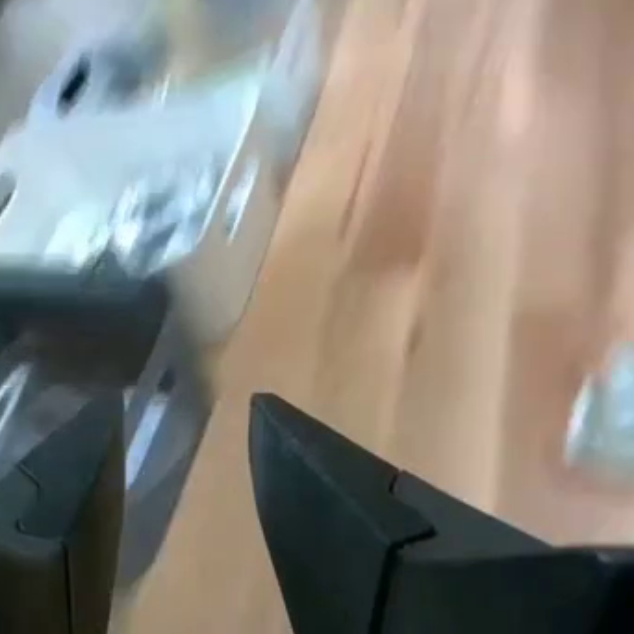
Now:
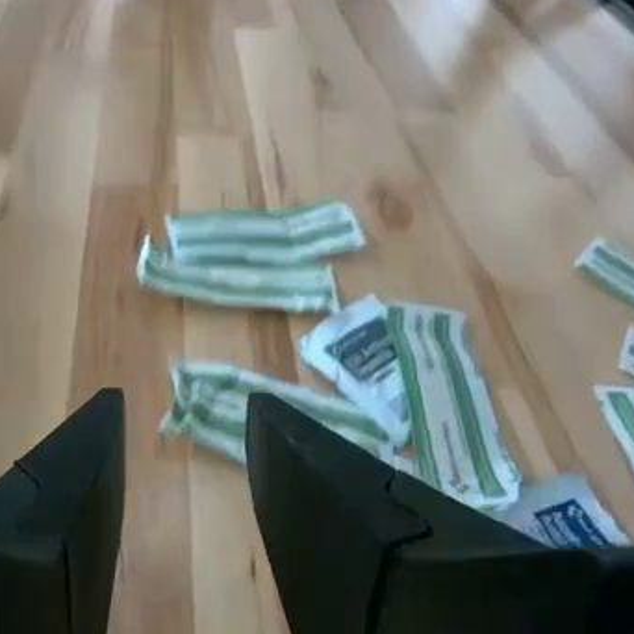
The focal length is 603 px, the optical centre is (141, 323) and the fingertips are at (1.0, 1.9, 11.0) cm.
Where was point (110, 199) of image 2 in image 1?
[535, 325]
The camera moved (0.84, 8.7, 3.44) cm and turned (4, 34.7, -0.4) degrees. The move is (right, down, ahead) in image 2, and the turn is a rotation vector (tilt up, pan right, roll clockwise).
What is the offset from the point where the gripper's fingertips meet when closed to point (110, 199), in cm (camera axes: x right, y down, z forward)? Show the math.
Match in image 1: (535, 325)
Lens distortion: small
Corrected for the turn = (535, 325) rotated by (-4, -34.7, 0.4) degrees = (125, 366)
Disparity in y = 366 - 199 = 167 px
Pixels from centre = 366 - 323 = 43 px
Depth = (focal length * move down - pixels from centre * move ahead) / disparity = (603 * 8.7 - 43 * 3.44) / 167 = (5246.1 - 147.92) / 167 = 5098.18 / 167 = 30.5 cm
Right of the camera = (x - centre x) * depth / focal length = (110 - 141) * 30.5 / 603 = -1.6 cm
Down from the camera = (y - centre y) * depth / focal length = (199 - 323) * 30.5 / 603 = -6.3 cm
From the fingertips = (right, down, depth) - fingertips = (-1.6, -6.3, 30.5) - (1.0, 1.9, 11.0) = (-2.6, -8.2, 19.5) cm
Between the fingers? no
